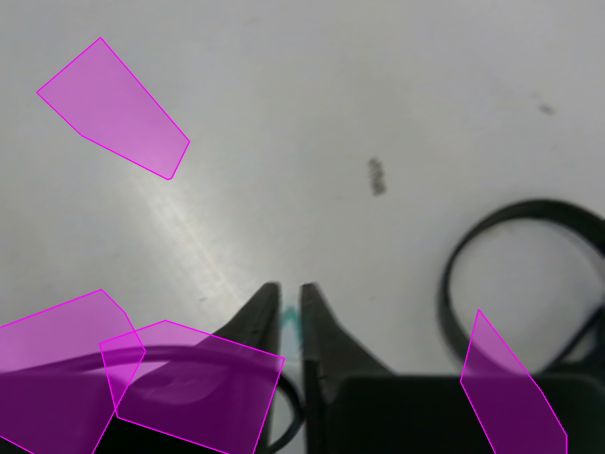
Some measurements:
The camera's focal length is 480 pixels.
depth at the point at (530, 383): 0.033 m
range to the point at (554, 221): 0.373 m
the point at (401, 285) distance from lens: 0.351 m
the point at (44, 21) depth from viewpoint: 0.389 m
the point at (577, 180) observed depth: 0.388 m
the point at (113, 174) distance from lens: 0.357 m
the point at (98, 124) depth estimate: 0.368 m
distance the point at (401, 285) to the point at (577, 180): 0.178 m
